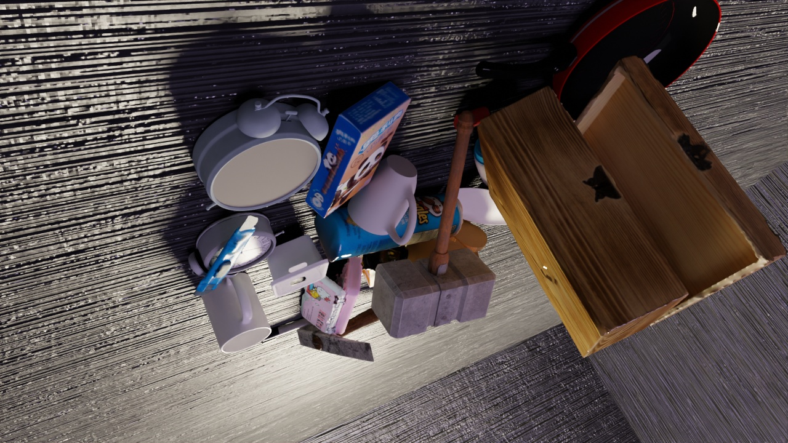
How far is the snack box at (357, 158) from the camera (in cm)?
62.2
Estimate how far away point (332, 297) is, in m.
0.941
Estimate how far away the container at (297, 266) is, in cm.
79.4
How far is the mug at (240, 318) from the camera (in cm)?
79.8
